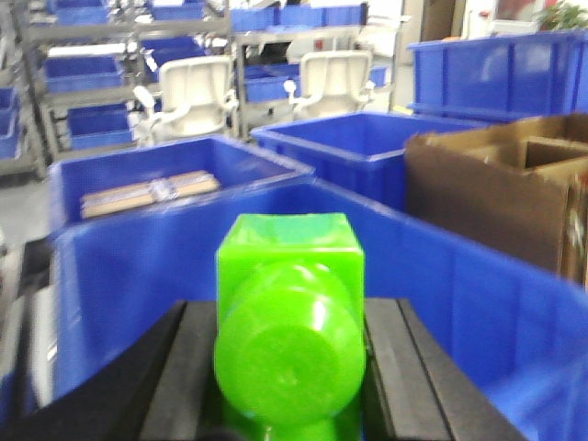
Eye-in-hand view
<question>Say the depth of the brown cardboard box located at [501, 193]. (in inches)</question>
<answer>~20.3 inches</answer>
<question>Say the depth of the blue bin wall located at [130, 277]. (in inches)</question>
<answer>~21.0 inches</answer>
<question>Say the depth of the bright green block located at [289, 277]. (in inches)</question>
<answer>~3.5 inches</answer>
<question>Say the depth of the spot at [348, 167]. (in inches)</question>
<answer>~28.7 inches</answer>
<question>Say the depth of the spot at [421, 74]. (in inches)</question>
<answer>~46.5 inches</answer>
<question>Say the depth of the spot at [329, 88]. (in inches)</question>
<answer>~100.9 inches</answer>
<question>Depth of the spot at [469, 393] from the viewer? (in inches)</question>
<answer>~3.1 inches</answer>
<question>Which is nearest the camera out of the spot at [299, 208] and the spot at [546, 217]?</question>
<answer>the spot at [546, 217]</answer>
